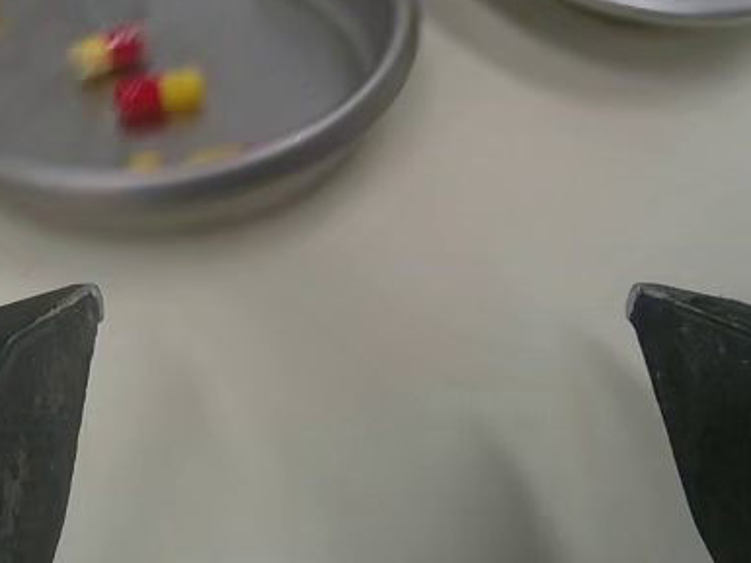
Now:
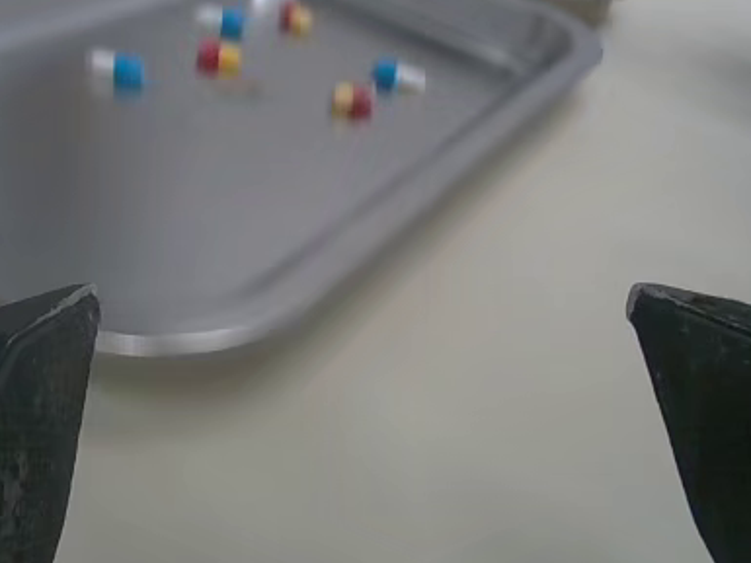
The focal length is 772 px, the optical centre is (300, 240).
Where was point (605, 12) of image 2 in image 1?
out of view
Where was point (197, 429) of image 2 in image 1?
[683, 100]
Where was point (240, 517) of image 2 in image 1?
[732, 179]
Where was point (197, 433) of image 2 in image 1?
[683, 104]
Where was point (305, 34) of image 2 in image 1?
out of view
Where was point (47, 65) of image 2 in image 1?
out of view
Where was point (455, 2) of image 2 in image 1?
out of view
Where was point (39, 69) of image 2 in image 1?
out of view
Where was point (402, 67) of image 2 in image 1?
out of view
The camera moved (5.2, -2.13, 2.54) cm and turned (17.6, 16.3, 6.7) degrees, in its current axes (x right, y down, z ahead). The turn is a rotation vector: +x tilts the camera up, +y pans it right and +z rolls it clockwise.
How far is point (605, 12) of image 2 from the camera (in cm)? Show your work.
Match in image 1: out of view, so can't triangulate
Depth ≈ 43.5 cm
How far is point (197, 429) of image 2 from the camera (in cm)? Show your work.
Match in image 1: (683, 100)
Lens distortion: small
Corrected for the turn = (683, 100) rotated by (-17.6, -16.3, -6.7) degrees = (430, 315)
Disparity in x = 430 - 197 = 233 px
Pixels from centre = 430 - 300 = 130 px
Depth = (focal length × move right - pixels from centre × move ahead) / disparity = (772 × 5.2 - 130 × 2.54) / 233 = (4014.4 - 330.2) / 233 = 3684.2 / 233 = 15.8 cm
